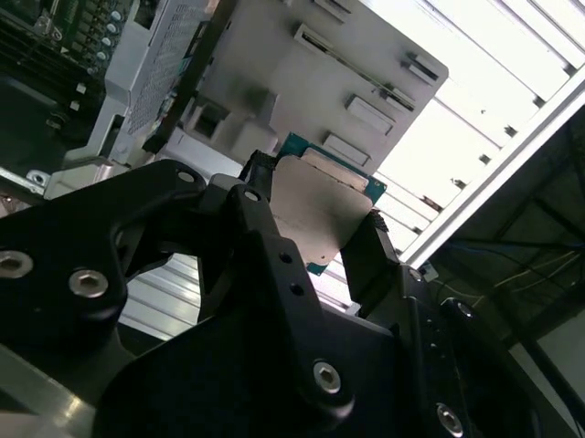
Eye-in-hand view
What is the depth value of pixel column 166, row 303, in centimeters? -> 53.8 cm
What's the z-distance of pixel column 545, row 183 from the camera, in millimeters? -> 1251 mm
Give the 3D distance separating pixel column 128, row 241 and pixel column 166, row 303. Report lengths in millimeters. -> 492 mm
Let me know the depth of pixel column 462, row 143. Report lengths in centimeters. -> 41.8 cm
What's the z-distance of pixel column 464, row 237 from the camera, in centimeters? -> 134.9 cm
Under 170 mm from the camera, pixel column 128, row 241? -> yes
